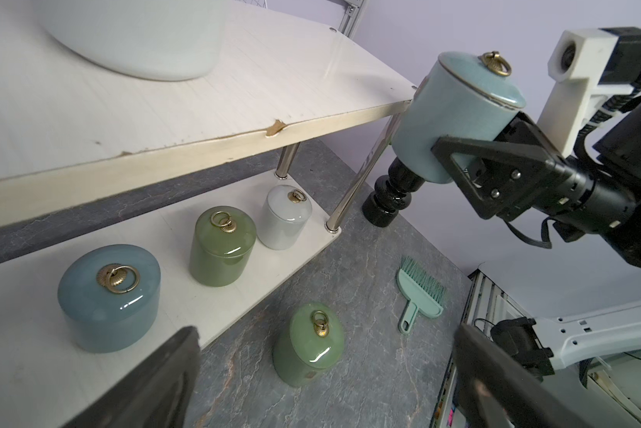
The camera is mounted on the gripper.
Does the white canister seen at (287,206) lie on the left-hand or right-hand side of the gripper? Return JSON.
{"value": "left"}
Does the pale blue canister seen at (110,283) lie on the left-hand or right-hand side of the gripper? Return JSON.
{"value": "left"}
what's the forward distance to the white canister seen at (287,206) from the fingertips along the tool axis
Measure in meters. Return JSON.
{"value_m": 0.279}
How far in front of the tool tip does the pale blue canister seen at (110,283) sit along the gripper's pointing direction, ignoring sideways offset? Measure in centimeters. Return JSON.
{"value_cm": 10.8}
